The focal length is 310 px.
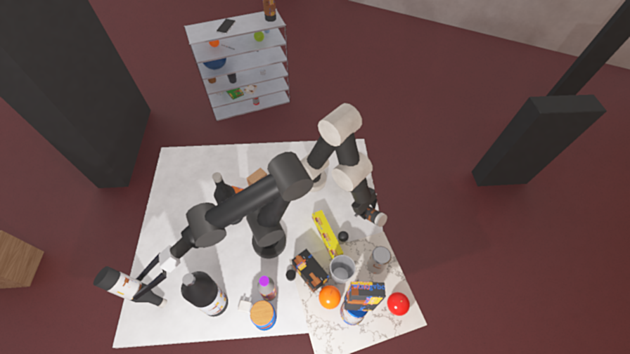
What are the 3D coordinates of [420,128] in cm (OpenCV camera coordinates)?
(83.5, -38.0, 248.3)

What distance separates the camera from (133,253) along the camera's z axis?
188.3 centimetres

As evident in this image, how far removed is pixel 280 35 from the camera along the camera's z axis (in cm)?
220.9

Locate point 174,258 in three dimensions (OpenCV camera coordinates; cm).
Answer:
(-44.1, 25.6, 98.4)

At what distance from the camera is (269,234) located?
1035mm

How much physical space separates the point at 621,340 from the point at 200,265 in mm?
2195

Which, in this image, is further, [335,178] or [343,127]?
[335,178]

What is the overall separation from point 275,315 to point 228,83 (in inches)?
70.92

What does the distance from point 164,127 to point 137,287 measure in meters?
1.731

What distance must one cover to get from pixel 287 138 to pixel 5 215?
6.175 ft

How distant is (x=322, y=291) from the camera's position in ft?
3.517

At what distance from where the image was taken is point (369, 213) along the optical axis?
117.1cm

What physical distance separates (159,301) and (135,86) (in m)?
1.827

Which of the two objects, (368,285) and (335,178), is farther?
(335,178)

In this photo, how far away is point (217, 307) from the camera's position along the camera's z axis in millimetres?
1010

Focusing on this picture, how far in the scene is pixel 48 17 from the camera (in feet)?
4.913

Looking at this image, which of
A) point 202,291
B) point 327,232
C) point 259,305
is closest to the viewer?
point 202,291

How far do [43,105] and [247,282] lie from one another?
132.5cm

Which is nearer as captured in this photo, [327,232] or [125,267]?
[327,232]

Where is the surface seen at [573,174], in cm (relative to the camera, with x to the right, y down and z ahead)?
(186.6, -1.8, 227.2)

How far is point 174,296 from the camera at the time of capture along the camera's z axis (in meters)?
1.110

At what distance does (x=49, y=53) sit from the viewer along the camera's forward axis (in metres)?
1.491

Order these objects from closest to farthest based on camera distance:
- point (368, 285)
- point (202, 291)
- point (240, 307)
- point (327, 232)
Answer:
1. point (368, 285)
2. point (202, 291)
3. point (240, 307)
4. point (327, 232)
